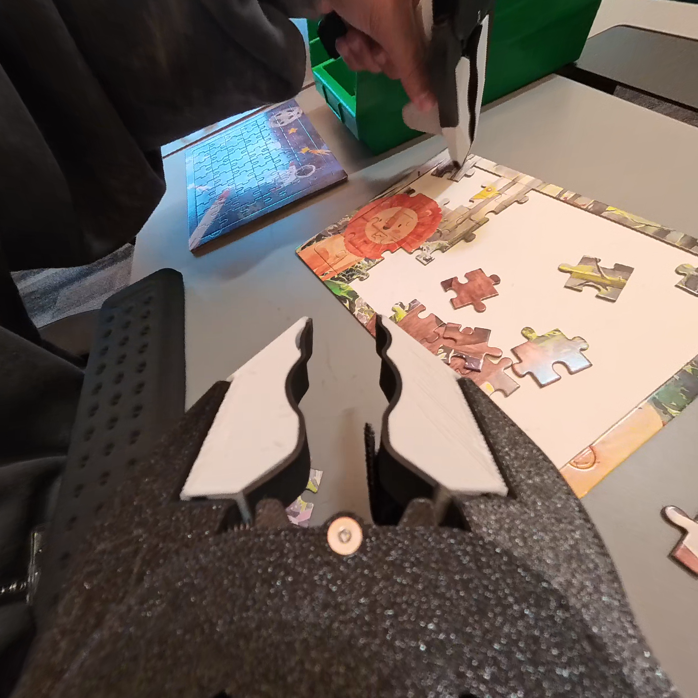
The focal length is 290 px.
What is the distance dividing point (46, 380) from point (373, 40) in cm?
38.5

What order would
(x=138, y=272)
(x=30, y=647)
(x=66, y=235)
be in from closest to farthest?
1. (x=30, y=647)
2. (x=66, y=235)
3. (x=138, y=272)

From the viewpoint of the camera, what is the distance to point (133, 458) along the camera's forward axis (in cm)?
20.8

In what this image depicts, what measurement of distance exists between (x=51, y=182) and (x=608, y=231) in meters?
0.427

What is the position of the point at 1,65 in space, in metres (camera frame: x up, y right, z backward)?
(0.180, -0.221, -0.186)

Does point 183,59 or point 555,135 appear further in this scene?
point 555,135

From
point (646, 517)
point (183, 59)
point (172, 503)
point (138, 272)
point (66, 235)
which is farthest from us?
point (138, 272)

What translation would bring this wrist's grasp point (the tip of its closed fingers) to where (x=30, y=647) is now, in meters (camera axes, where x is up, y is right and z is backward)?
(-0.191, -0.188, -0.021)

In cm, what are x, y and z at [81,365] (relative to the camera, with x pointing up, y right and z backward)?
(-1.8, -29.6, -32.5)

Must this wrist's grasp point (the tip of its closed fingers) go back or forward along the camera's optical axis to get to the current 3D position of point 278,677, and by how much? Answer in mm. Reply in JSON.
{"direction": "back", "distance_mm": 115}

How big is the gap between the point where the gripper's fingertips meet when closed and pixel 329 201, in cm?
24.9

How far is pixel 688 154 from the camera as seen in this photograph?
243mm

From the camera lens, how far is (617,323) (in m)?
0.191

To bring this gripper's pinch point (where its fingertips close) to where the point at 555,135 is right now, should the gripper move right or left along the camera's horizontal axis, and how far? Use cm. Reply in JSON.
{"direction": "right", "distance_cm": 21.0}

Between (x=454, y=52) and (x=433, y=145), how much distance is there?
0.152m

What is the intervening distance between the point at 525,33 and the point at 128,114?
395 millimetres

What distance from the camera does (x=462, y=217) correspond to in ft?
0.899

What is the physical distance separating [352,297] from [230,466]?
0.209 meters

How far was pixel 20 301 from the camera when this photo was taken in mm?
266

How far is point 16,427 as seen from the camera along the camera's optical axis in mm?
231

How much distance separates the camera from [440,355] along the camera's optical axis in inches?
8.34

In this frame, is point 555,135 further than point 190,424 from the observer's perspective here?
Yes

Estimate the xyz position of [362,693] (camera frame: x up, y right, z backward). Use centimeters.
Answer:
(-4.3, 0.2, -3.6)

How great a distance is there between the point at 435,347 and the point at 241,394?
6.36 inches

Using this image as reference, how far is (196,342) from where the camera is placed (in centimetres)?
28.4

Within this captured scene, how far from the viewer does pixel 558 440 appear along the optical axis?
16.8 centimetres

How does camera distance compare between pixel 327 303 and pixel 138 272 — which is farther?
pixel 138 272
